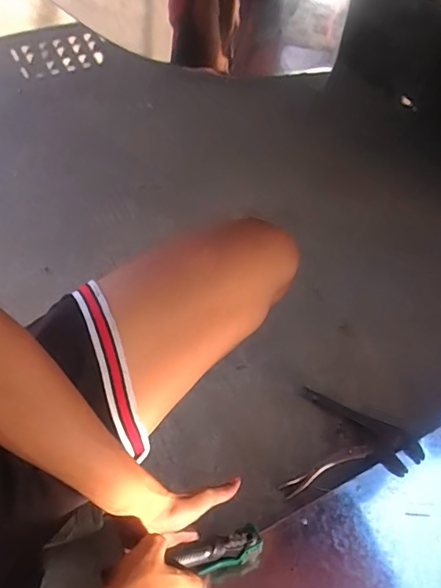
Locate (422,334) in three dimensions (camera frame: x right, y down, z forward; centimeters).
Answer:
(38.1, 8.0, 82.3)

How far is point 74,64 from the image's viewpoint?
1306 millimetres

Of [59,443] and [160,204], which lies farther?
[160,204]

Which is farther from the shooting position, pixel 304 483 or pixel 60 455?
pixel 304 483

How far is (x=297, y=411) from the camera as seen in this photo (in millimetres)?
726

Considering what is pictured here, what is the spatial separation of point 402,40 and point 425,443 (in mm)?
1090

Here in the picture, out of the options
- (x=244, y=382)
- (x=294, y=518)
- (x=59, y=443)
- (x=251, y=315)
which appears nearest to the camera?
(x=59, y=443)

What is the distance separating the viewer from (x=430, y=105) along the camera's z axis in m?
1.244

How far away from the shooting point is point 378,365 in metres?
0.785

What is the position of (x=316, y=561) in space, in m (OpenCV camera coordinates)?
(0.128, 0.357, 0.564)

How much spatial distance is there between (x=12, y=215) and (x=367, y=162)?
3.075 feet

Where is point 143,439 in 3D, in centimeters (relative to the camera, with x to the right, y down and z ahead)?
(-7.5, 15.3, 47.5)

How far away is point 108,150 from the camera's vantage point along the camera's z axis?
44.62 inches

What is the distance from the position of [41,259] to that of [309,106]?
2.998 ft

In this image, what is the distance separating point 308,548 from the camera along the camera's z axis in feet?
1.884

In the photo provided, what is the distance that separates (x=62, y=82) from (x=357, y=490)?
46.14 inches

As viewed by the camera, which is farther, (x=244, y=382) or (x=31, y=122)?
(x=31, y=122)

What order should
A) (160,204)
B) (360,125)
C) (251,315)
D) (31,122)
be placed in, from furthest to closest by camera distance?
(360,125) → (31,122) → (160,204) → (251,315)

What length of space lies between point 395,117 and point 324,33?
32.82 inches

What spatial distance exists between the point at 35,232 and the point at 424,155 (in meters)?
1.046

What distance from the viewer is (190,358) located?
505mm

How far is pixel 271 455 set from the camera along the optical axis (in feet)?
2.256

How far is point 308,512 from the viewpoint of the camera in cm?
60.5
